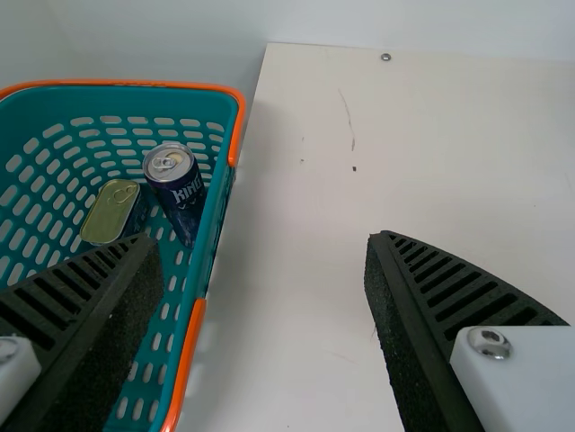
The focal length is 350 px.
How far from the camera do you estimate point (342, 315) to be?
30.0cm

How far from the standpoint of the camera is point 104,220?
46.3cm

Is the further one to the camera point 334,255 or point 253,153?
point 253,153

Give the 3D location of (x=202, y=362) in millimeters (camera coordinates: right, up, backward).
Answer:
(-68, -122, -281)

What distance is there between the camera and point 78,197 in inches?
18.48

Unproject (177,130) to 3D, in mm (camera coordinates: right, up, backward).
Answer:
(-140, 101, -444)

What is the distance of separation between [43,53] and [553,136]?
69.2 cm

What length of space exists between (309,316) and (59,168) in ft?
1.197

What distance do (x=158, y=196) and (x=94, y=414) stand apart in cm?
33.1

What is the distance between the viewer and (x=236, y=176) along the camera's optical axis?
1.249 feet

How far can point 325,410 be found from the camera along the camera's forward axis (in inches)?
10.30

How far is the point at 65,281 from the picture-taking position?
0.295ft

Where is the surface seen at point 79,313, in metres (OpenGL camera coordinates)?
(-0.047, -0.023, -0.079)

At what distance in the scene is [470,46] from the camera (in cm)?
48.1

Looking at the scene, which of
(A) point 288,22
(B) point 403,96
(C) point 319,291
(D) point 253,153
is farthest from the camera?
(A) point 288,22

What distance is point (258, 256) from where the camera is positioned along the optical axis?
33.0 centimetres

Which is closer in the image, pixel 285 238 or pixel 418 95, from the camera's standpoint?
pixel 285 238

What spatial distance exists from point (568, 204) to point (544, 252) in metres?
0.071

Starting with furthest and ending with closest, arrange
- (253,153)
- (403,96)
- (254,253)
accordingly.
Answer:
(403,96) → (253,153) → (254,253)

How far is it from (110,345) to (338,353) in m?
0.234

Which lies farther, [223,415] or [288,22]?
[288,22]

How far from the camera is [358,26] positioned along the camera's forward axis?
0.478m

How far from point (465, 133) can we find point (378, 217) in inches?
6.52
